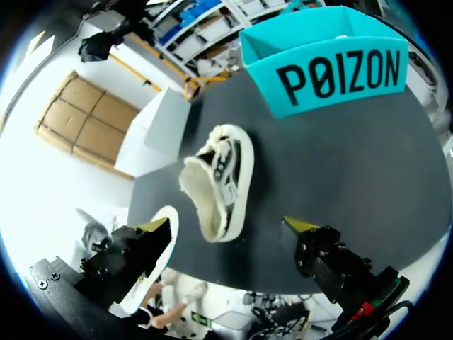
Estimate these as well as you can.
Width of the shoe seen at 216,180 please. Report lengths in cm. Approximately 14.1 centimeters.
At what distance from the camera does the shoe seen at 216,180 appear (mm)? Its depth is about 244 millimeters.
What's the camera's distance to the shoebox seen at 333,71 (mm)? I'd estimate 178 millimeters.
